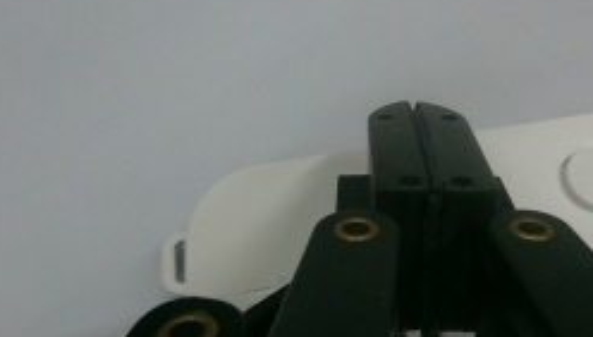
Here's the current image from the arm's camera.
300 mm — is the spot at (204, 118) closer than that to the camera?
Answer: yes
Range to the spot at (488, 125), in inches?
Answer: about 6.0 in
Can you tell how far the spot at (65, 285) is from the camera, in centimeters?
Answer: about 14.6 cm
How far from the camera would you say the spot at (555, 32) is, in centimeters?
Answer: about 16.4 cm
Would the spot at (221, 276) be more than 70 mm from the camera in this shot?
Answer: yes
